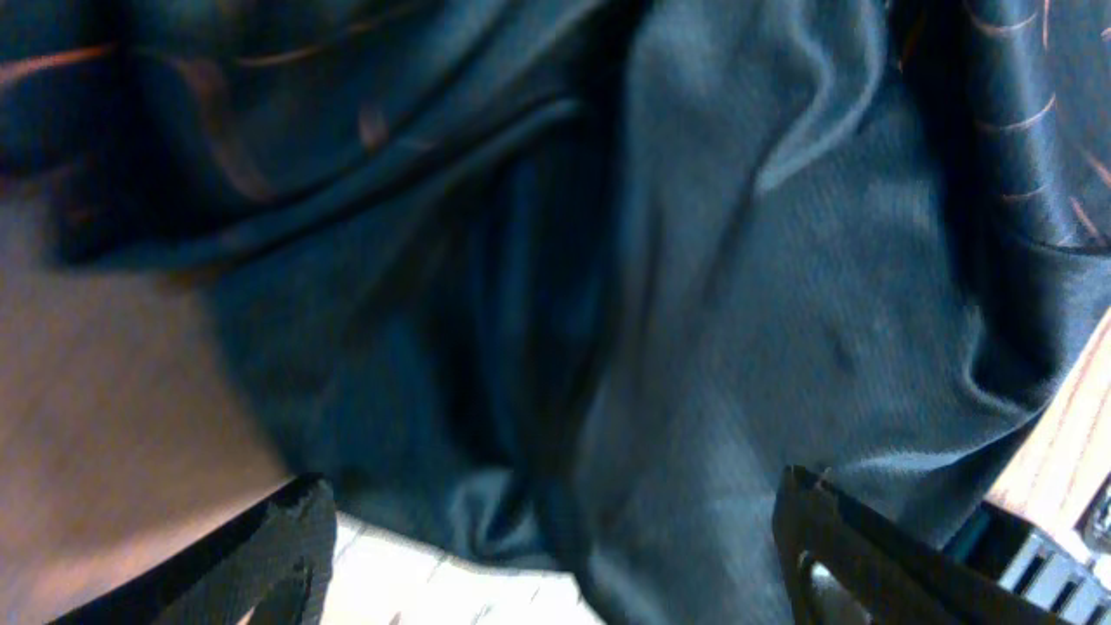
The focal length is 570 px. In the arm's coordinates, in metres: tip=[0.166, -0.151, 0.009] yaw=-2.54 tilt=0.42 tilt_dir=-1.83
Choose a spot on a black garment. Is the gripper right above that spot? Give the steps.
Black garment: pixel (650, 250)
Where the gripper would land: (514, 462)
Offset right in the picture ≈ 0.029 m
Offset up in the picture ≈ 0.043 m
Picture right, in the arm's axes = (cos(yaw), sin(yaw)) = (cos(-2.54), sin(-2.54)) = (-0.824, -0.566)
Picture up, in the arm's axes = (-sin(yaw), cos(yaw)) = (0.566, -0.824)
Move = offset right × picture right + offset up × picture up = 0.029 × (-0.824, -0.566) + 0.043 × (0.566, -0.824) = (0.000, -0.052) m
New position = tip + move = (0.166, -0.151) + (0.000, -0.052) = (0.166, -0.203) m
Length of the move = √(0.000² + (-0.052)²) = 0.052 m
Lined up (within 0.02 m)? 0.052 ≥ 0.02, so no
